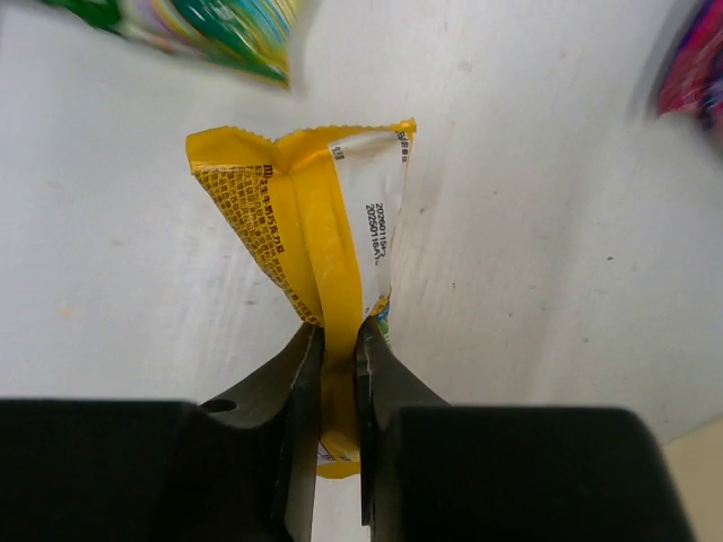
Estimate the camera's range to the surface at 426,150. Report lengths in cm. 19.9
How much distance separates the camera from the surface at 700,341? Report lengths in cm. 21.0
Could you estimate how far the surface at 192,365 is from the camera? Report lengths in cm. 20.3
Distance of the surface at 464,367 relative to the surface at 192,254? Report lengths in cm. 13.6
